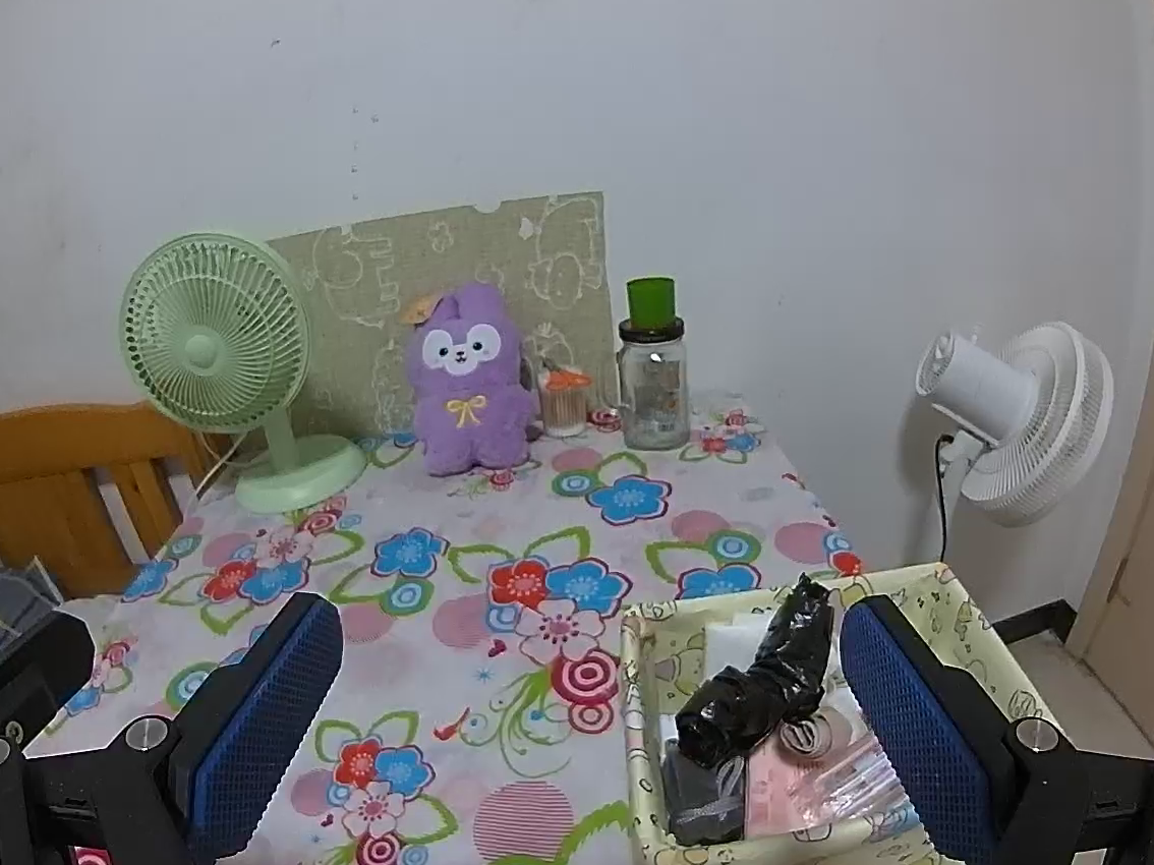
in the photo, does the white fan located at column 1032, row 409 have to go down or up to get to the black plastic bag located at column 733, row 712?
down
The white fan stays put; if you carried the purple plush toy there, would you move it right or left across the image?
right
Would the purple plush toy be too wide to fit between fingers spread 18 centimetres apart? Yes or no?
no
